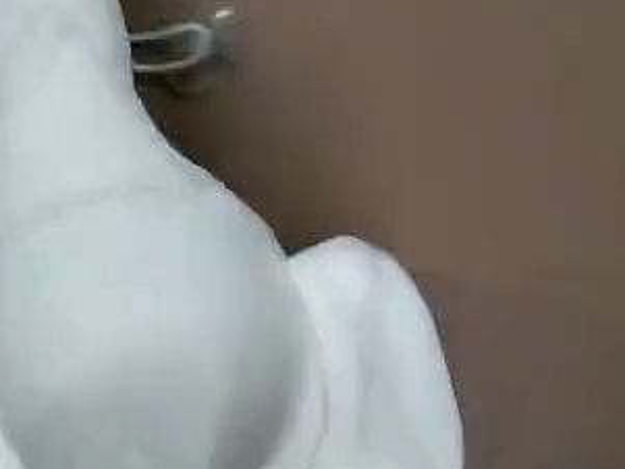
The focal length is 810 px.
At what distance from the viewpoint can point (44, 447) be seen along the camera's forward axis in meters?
0.136

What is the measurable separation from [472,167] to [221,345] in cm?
11.9

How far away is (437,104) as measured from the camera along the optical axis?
237 mm

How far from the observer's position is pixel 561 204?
0.812 ft

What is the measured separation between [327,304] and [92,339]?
53mm

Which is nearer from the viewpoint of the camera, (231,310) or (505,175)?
(231,310)

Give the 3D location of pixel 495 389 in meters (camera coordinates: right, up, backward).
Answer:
(0.054, -0.047, -0.254)

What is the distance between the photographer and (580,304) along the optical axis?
0.254m

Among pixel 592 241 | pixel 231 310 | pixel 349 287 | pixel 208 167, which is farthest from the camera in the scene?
pixel 592 241

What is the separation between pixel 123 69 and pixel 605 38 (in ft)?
0.466

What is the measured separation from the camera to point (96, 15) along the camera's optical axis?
6.64 inches

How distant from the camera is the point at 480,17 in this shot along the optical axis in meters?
0.235

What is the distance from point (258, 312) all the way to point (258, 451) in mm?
27

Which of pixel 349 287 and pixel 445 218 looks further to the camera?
pixel 445 218

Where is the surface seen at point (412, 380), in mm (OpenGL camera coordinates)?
(21, -31, -175)

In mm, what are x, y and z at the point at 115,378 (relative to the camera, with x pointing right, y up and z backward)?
(-35, -26, -140)

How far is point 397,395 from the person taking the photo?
17.3cm

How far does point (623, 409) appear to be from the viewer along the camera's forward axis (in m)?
0.261

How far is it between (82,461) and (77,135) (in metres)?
0.066

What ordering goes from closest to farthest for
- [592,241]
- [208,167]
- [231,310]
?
[231,310] → [208,167] → [592,241]

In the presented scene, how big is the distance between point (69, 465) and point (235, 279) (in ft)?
0.156

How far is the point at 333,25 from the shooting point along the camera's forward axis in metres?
0.229

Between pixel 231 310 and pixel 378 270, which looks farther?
pixel 378 270
